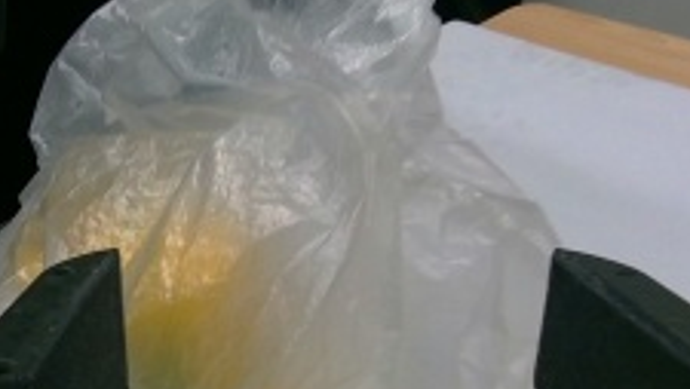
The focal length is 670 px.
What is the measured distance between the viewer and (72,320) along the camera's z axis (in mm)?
75

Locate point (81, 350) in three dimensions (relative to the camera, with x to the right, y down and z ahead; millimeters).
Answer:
(-32, 19, 78)

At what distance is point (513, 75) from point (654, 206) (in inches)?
6.12

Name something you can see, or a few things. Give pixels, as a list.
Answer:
- bag (286, 191)

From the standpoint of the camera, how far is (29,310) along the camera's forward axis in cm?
7.6

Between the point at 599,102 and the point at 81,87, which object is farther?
the point at 599,102

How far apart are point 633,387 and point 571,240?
262 mm

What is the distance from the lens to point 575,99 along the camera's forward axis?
0.43 m

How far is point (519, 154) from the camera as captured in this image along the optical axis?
0.40 meters

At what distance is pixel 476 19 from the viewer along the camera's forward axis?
141.5 cm

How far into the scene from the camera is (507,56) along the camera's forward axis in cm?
49.2

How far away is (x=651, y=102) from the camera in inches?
16.70

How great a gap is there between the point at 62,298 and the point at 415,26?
0.361ft

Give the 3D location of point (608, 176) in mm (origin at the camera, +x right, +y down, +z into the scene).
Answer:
(138, -9, 372)

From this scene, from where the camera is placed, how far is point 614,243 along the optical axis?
329 mm

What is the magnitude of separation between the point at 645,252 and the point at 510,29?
0.950 feet
